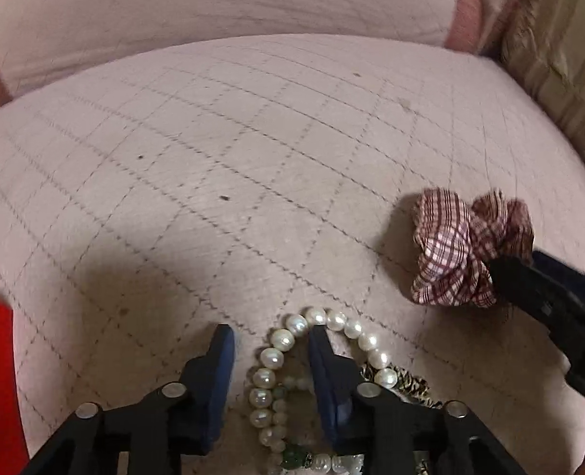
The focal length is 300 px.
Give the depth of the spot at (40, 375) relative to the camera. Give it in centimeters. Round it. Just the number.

9

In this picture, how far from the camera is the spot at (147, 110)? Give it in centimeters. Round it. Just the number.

18

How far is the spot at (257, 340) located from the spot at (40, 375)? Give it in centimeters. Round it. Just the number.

11

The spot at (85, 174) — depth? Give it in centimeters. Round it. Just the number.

15

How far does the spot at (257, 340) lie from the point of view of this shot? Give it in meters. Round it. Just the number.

0.12

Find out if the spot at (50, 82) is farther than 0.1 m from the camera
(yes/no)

Yes.

